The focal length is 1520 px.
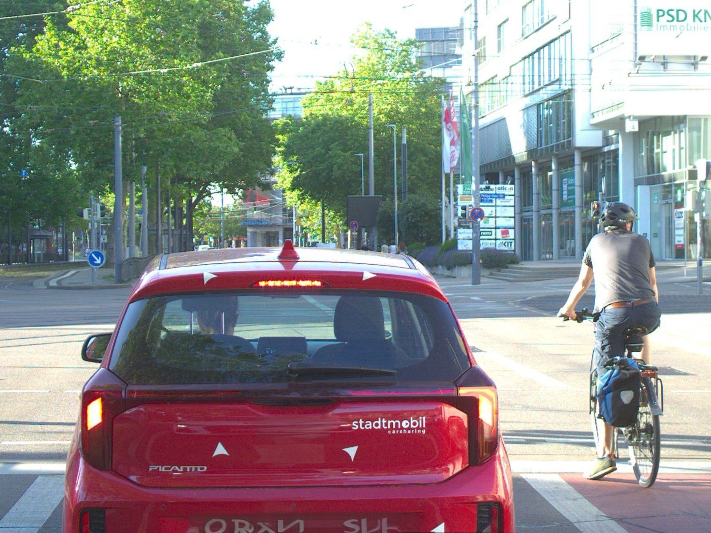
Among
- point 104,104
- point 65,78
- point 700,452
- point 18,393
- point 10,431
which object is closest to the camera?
point 700,452

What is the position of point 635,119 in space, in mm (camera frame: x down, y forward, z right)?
(-6917, 71717, 13211)

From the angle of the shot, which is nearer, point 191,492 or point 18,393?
point 191,492

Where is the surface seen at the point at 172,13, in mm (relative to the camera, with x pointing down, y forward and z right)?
(-10437, 63210, -7611)

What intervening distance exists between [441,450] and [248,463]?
0.65m

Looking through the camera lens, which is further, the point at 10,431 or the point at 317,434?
the point at 10,431

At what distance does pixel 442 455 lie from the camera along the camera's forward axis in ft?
17.0

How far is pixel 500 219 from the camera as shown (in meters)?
68.7

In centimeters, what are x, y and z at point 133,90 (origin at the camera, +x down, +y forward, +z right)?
(-739, 6432, -936)

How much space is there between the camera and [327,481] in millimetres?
5093

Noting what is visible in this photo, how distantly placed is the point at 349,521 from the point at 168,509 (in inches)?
23.7

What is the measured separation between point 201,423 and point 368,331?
665 mm

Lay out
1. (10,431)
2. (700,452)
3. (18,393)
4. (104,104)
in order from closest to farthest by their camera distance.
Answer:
(700,452) → (10,431) → (18,393) → (104,104)

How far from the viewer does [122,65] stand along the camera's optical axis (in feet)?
205

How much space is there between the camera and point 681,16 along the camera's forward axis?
216 ft

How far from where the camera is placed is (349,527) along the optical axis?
5.08 meters

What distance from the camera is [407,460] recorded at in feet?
16.8

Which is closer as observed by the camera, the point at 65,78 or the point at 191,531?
the point at 191,531

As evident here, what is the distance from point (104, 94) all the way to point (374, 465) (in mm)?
61284

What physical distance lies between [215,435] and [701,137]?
64.0 meters

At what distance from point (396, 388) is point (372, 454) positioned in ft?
0.77

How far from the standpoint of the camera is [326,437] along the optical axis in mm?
5072

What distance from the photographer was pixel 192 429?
16.8 feet
